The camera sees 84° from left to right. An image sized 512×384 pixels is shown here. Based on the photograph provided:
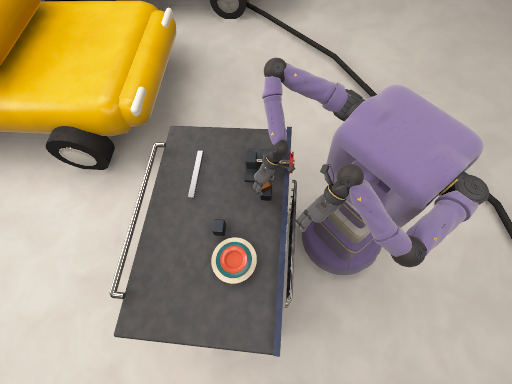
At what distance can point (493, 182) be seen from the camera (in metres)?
2.317

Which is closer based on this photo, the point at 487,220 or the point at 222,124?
the point at 487,220

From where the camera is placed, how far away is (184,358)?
6.325ft

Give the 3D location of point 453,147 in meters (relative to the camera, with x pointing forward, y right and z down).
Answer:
(0.933, 0.647, -0.146)

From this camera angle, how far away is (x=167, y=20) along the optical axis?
263.1 cm

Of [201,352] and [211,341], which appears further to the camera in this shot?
[201,352]

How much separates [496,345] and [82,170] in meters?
3.467

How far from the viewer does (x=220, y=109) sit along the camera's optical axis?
283.0cm

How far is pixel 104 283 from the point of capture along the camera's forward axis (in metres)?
2.177

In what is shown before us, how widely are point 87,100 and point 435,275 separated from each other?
2885mm

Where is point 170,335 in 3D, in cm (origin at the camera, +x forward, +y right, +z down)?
(109.1, -32.8, 55.0)

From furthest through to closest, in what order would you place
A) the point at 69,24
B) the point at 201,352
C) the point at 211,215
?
the point at 69,24, the point at 201,352, the point at 211,215

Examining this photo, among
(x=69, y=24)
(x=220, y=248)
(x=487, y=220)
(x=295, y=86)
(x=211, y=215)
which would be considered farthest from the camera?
(x=69, y=24)

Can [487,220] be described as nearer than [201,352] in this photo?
No

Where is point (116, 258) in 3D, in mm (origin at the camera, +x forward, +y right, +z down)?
(2254, -1104, 526)

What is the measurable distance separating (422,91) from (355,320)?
7.307 ft

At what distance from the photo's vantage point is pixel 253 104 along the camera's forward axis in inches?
111.41

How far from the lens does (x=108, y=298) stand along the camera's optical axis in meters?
2.128

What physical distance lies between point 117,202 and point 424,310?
2.517 metres

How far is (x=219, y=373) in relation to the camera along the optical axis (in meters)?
1.878

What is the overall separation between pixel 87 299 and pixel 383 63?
3450mm

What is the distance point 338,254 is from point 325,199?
121.4 centimetres

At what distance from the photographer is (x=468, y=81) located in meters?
2.775
